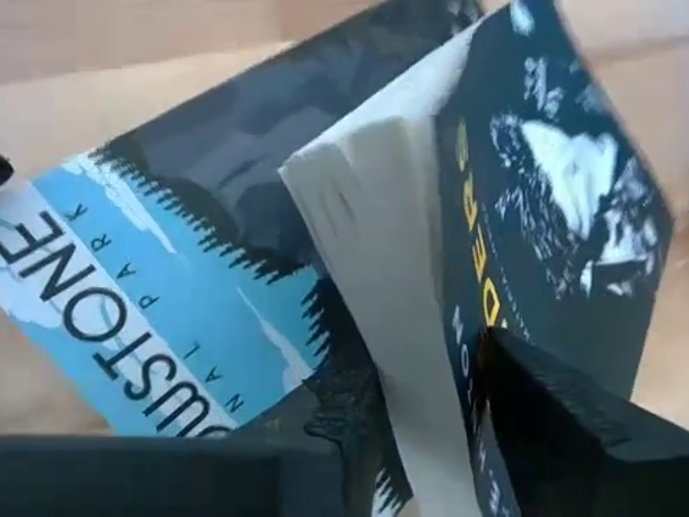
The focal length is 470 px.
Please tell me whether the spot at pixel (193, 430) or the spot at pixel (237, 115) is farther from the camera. The spot at pixel (237, 115)
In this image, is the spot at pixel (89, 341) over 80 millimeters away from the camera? Yes
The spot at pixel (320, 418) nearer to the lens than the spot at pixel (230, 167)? Yes
